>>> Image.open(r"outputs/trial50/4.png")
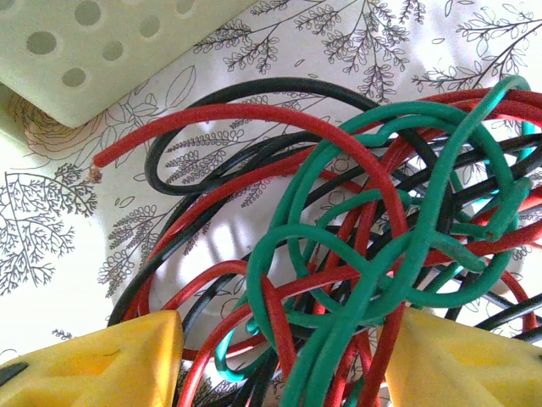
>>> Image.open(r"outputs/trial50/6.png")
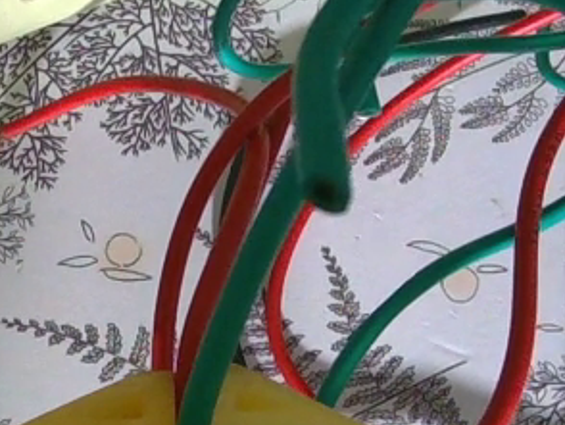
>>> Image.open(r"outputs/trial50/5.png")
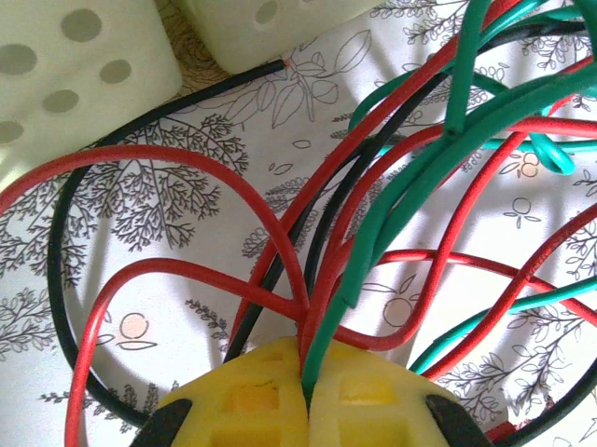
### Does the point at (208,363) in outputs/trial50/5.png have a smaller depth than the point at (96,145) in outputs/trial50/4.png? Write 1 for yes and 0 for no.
1

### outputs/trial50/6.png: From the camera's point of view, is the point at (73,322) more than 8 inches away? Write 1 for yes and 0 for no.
0

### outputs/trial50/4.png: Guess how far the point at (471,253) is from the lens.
Roughly 2.7 inches.

